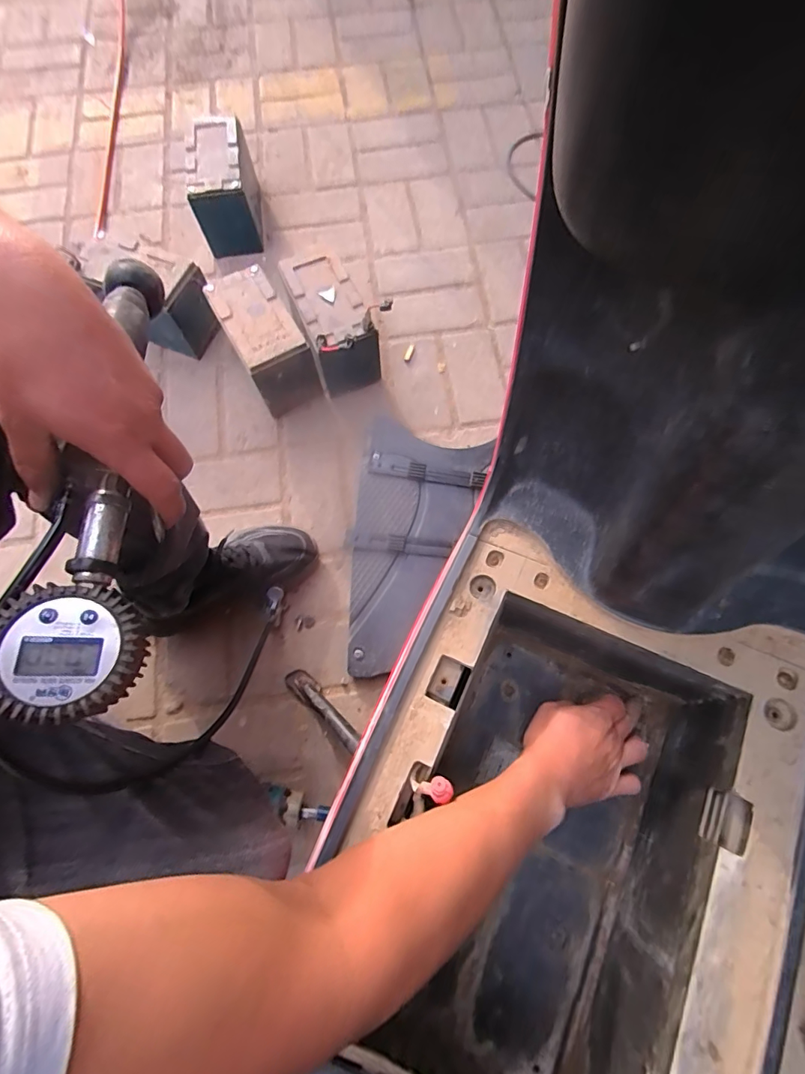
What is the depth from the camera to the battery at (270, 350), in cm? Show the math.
Opposite edges: (231, 273), (304, 402)
Actual span across the view: about 24.8 cm
Span in the image = sqrt((304 - 231)^2 + (402 - 273)^2) = 148 px
Focal length: about 450 px
Depth = focal length * actual span / span in the image = 450 * 24.8 / 148 = 75.4 cm
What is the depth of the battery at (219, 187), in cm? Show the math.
Opposite edges: (213, 115), (231, 257)
Actual span across the view: about 27.5 cm
Span in the image = sqrt((231 - 213)^2 + (257 - 115)^2) = 143 px
Depth = focal length * actual span / span in the image = 450 * 27.5 / 143 = 86.5 cm
